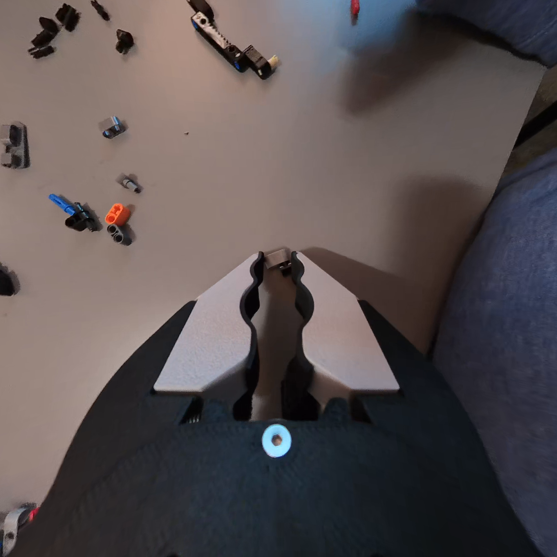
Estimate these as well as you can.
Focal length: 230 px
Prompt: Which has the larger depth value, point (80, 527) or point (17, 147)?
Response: point (17, 147)

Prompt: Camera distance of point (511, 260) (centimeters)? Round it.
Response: 12 cm

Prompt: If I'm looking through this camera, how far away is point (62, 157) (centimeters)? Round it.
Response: 17 cm

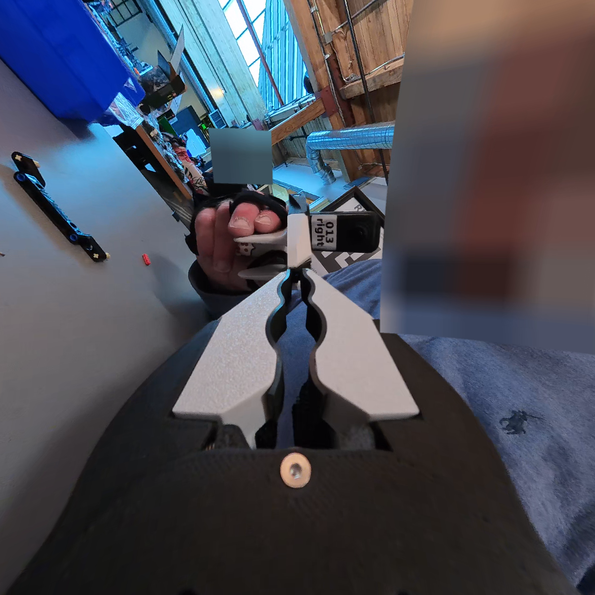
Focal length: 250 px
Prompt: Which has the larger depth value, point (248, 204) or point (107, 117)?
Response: point (107, 117)

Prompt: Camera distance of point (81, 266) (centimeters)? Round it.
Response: 18 cm

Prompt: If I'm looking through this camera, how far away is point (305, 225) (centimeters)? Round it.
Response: 18 cm

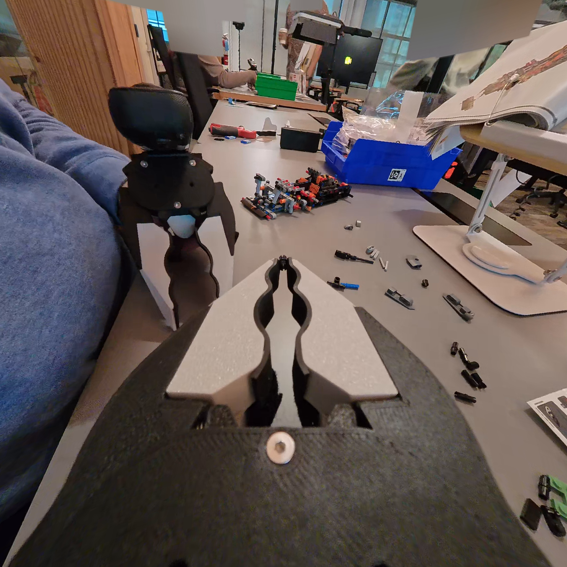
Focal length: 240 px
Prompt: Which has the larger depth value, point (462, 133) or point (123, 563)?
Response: point (462, 133)

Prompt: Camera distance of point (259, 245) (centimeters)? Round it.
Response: 36 cm

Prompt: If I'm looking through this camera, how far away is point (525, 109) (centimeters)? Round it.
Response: 29 cm

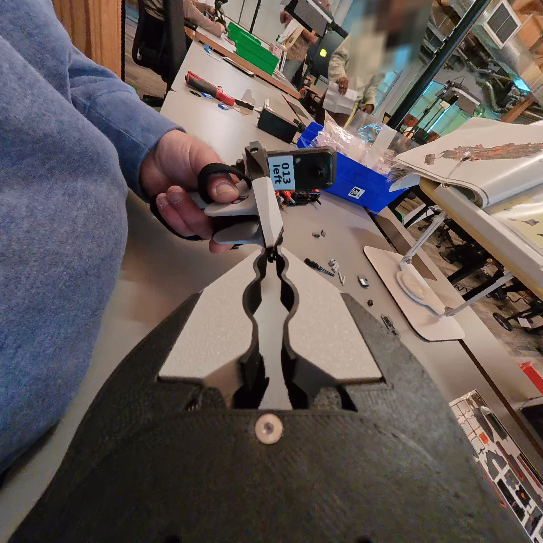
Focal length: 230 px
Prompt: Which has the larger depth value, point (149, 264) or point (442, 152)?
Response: point (442, 152)

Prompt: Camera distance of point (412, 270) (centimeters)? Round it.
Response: 54 cm

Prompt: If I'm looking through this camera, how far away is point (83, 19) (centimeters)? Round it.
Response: 44 cm

